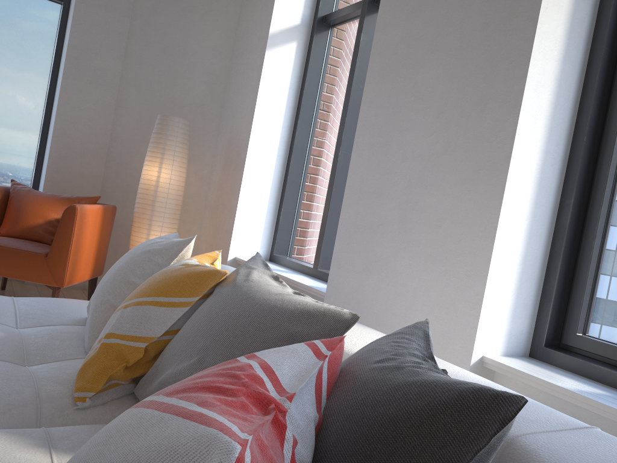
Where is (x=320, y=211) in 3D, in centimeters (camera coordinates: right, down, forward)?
(8, -14, 383)

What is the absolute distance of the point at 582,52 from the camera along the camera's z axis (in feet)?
6.92

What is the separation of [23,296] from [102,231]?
33.0 inches

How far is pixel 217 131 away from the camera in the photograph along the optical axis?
4.45 meters

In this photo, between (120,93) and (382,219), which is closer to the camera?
(382,219)

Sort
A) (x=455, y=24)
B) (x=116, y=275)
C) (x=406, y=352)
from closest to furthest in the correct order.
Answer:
(x=406, y=352)
(x=116, y=275)
(x=455, y=24)

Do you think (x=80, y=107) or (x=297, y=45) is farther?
(x=80, y=107)

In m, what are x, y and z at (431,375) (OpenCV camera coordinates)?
(0.16, 0.18, 0.68)

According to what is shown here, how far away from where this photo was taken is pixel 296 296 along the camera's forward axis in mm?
1239

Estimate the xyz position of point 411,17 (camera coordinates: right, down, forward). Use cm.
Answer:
(49, -102, 255)

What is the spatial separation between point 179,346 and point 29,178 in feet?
13.9

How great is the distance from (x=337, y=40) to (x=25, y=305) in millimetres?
2834

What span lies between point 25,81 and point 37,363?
3.88 m

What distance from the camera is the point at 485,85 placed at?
211 centimetres

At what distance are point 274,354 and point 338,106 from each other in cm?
324

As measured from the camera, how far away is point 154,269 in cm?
182

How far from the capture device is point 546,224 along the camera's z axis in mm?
2121

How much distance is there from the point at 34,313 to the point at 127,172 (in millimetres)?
2722

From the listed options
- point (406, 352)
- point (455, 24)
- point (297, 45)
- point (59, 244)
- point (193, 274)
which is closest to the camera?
point (406, 352)

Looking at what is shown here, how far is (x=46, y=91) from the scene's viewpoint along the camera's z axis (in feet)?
15.7

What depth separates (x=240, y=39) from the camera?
14.2ft

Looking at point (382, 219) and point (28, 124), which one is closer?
point (382, 219)

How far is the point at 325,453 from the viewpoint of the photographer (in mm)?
670
